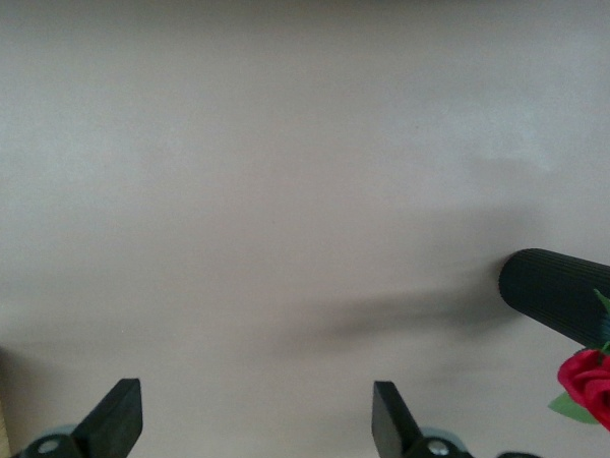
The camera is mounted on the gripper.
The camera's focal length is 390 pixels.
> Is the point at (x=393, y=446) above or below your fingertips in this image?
below
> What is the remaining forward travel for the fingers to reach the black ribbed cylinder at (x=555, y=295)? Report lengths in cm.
28.8 cm
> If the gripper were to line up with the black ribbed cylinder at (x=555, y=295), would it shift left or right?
right
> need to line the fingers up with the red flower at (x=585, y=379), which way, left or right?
right
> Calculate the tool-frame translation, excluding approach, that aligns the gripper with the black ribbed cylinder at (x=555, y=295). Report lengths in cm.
32.8 cm right, 3.2 cm down
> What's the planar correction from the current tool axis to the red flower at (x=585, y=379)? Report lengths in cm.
20.0 cm right, 3.4 cm down
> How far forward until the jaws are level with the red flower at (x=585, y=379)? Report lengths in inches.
3.0 in
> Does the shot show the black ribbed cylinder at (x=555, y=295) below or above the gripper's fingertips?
above
